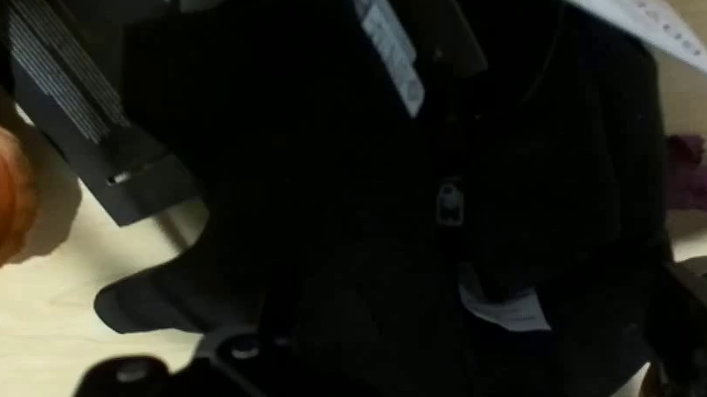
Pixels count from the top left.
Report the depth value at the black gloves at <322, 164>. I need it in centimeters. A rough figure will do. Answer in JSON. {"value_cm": 17}
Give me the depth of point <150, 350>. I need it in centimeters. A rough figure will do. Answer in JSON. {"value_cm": 28}
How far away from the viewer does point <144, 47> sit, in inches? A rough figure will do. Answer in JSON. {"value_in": 7}
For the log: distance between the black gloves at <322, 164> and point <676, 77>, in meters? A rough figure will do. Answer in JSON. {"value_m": 0.14}
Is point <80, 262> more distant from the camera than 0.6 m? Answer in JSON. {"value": false}
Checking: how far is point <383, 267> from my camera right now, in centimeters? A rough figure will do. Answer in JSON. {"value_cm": 17}
